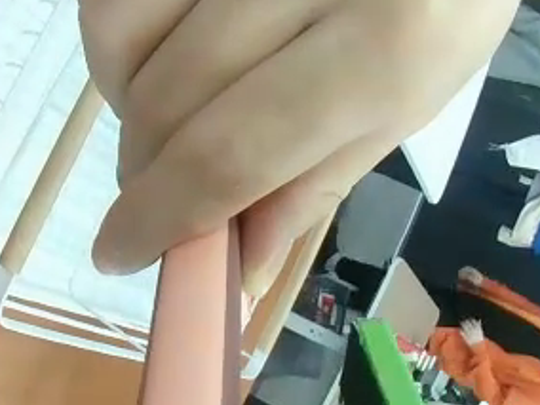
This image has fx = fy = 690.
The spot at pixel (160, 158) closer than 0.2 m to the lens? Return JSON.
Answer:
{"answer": true}
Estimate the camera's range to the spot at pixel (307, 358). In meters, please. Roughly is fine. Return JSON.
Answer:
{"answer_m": 2.6}
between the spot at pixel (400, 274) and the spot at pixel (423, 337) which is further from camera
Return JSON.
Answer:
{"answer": "spot at pixel (423, 337)"}
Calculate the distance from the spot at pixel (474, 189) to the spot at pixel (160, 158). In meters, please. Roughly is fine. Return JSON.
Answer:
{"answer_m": 3.4}
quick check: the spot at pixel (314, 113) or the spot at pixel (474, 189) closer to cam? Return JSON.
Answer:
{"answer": "spot at pixel (314, 113)"}
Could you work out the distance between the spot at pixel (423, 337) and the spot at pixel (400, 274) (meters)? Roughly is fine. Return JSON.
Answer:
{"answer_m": 0.8}
